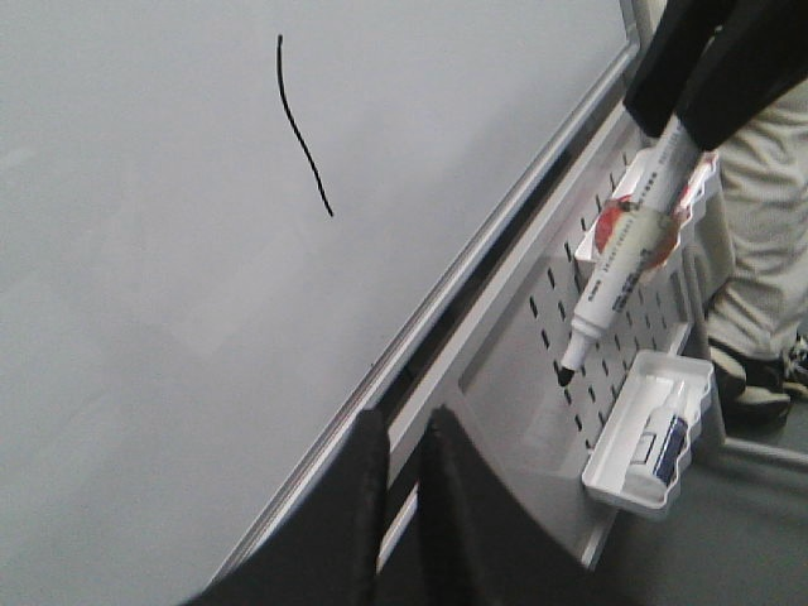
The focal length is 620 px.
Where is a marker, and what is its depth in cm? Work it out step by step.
Location: (638, 234)
Edge pixels: (606, 245), (646, 265)
Span in the image = √((646 - 606)² + (265 - 245)²) = 45 px
Physical span ≈ 1.4 cm
Distance from the camera = focal length · physical span / span in the image = 620 · 1.4 / 45 = 19.3 cm
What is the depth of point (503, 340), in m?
0.515
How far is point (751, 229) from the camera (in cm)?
94.4
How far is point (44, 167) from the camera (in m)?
0.241
